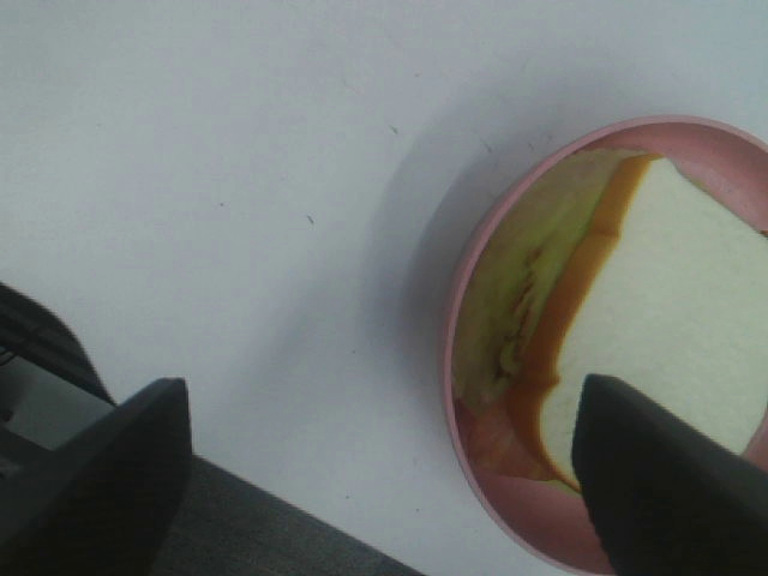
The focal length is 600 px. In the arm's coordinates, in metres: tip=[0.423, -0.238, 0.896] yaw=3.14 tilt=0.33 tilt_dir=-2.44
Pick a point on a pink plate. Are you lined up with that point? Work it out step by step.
Pink plate: at (547, 519)
Where the gripper would land: (291, 286)
Offset right in the picture ≈ 0.116 m
Offset up in the picture ≈ -0.113 m
Picture right, in the arm's axes = (cos(yaw), sin(yaw)) = (cos(3.14), sin(3.14)) = (-1.000, 0.002)
Picture up, in the arm's axes = (-sin(yaw), cos(yaw)) = (-0.002, -1.000)
Move = offset right × picture right + offset up × picture up = 0.116 × (-1.000, 0.002) + (-0.113) × (-0.002, -1.000) = (-0.116, 0.113) m
Goal = tip + move = (0.423, -0.238) + (-0.116, 0.113) = (0.307, -0.125) m
Distance to move = √((-0.116)² + 0.113²) = 0.162 m
Lined up (within 0.02 m)? 0.162 ≥ 0.02, so no
